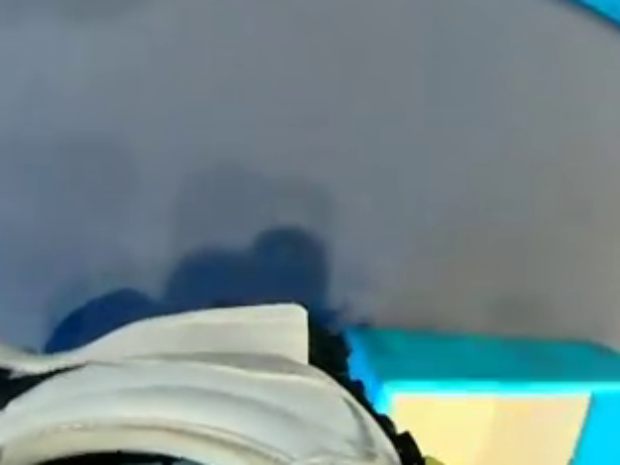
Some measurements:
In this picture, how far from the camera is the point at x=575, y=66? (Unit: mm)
369 mm.
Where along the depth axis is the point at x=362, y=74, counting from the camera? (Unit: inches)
14 in.
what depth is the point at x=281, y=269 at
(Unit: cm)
37 cm.
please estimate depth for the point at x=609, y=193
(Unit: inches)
15 in.
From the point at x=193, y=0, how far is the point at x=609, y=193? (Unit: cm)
48 cm.
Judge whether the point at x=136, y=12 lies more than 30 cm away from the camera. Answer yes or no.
Yes.
